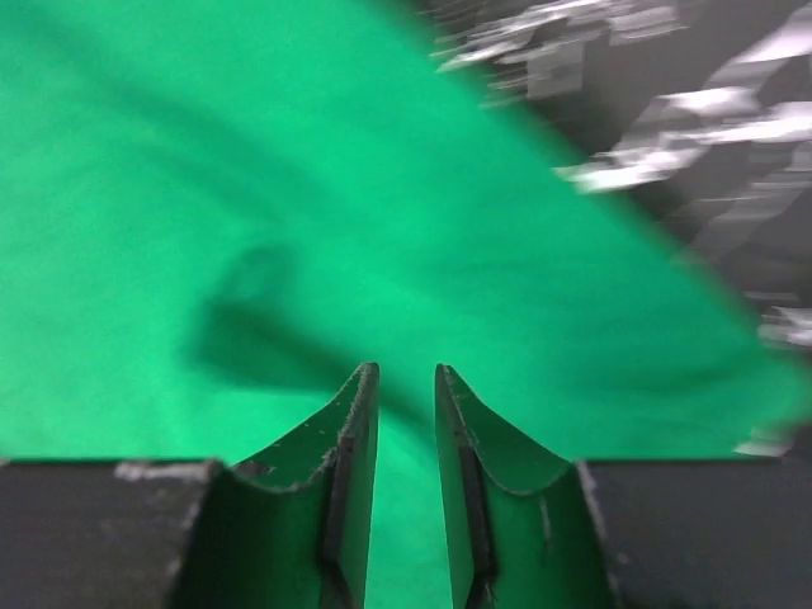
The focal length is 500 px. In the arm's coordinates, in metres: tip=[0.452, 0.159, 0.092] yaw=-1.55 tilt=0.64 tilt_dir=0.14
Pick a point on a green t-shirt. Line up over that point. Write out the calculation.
Green t-shirt: at (254, 192)
Spot straight below the gripper: (422, 312)
Offset right in the picture: about -0.074 m
Offset up in the picture: about 0.054 m
Picture right, in the arm's axes = (cos(yaw), sin(yaw)) = (cos(-1.55), sin(-1.55)) = (0.021, -1.000)
Picture up, in the arm's axes = (-sin(yaw), cos(yaw)) = (1.000, 0.021)
Move = offset right * picture right + offset up * picture up = -0.074 * (0.021, -1.000) + 0.054 * (1.000, 0.021) = (0.052, 0.075) m
Target = tip + move = (0.452, 0.159) + (0.052, 0.075) = (0.504, 0.234) m
Length of the move = sqrt(0.052^2 + 0.075^2) = 0.091 m
Lined up before moving (within 0.02 m)? 0.091 >= 0.02, so no
